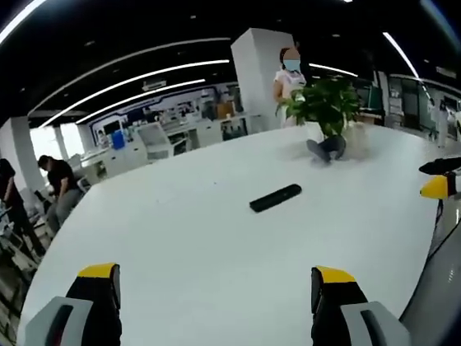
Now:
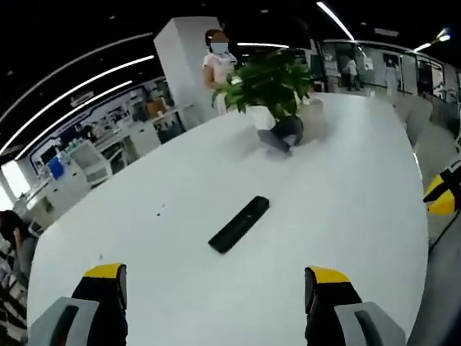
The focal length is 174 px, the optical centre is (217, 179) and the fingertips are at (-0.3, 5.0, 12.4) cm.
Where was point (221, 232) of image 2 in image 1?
[260, 200]
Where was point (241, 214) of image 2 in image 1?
[279, 192]
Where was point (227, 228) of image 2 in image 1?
[265, 198]
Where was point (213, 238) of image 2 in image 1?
[252, 201]
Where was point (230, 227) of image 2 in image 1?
[268, 197]
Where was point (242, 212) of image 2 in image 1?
[280, 190]
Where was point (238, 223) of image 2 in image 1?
[274, 196]
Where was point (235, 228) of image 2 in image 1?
[272, 199]
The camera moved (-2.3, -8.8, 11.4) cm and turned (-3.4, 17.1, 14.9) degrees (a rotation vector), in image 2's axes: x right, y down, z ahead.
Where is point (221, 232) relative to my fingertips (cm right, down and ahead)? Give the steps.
Match in image 1: (260, 200)
Lens distortion: small
With the camera's turn undone = (260, 200) rotated by (3.4, -17.1, -14.9) degrees = (210, 184)
Shift in y = 184 − 232 = -48 px
Pixels from centre = 184 − 179 = 5 px
Depth = (focal length × move down − pixels from centre × move ahead) / shift = (174 × (-8.8) − 5 × 11.4) / (-48) = (-1531.2 − 57) / (-48) = -1588.2 / (-48) = 33.1 cm
Right of the camera ≈ 0.8 cm
Down from the camera ≈ 10.5 cm
From the fingertips = (right, down, depth) − fingertips = (0.8, 10.5, 33.1) − (-0.3, 5.0, 12.4) = (1.1, 5.5, 20.7) cm
Is that point where the fingertips would close? no
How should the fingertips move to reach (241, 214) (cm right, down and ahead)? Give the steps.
Match in image 1: (279, 192)
Lens distortion: small
With the camera's turn undone = (279, 192) rotated by (3.4, -17.1, -14.9) degrees = (225, 172)
Shift in y = 172 − 214 = -42 px
Pixels from centre = 172 − 179 = -7 px
Depth = (focal length × move down − pixels from centre × move ahead) / shift = (174 × (-8.8) − (-7) × 11.4) / (-42) = (-1531.2 − (-79.8)) / (-42) = -1451.4 / (-42) = 34.6 cm
Right of the camera ≈ 4.8 cm
Down from the camera ≈ 7.1 cm
From the fingertips = (right, down, depth) − fingertips = (4.8, 7.1, 34.6) − (-0.3, 5.0, 12.4) = (5.1, 2.1, 22.2) cm
Is that point where the fingertips would close? no
